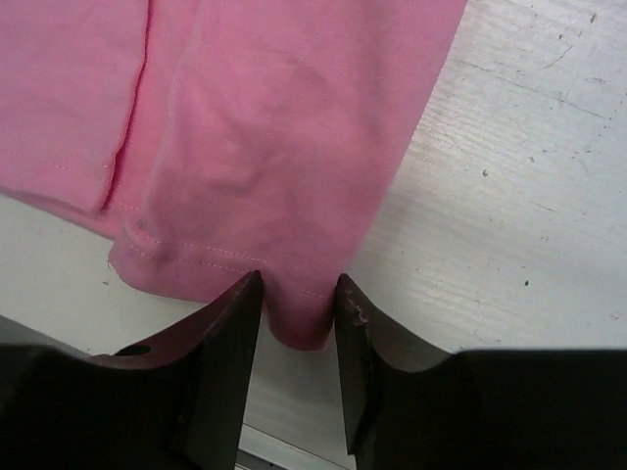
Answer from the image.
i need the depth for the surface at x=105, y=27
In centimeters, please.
It's 14.4 centimeters away.
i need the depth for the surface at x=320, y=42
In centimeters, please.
It's 12.6 centimeters away.
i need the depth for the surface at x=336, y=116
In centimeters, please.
It's 12.8 centimeters away.
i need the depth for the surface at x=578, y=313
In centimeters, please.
It's 13.9 centimeters away.
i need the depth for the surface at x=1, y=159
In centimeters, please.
It's 15.4 centimeters away.
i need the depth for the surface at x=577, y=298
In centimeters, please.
It's 13.8 centimeters away.
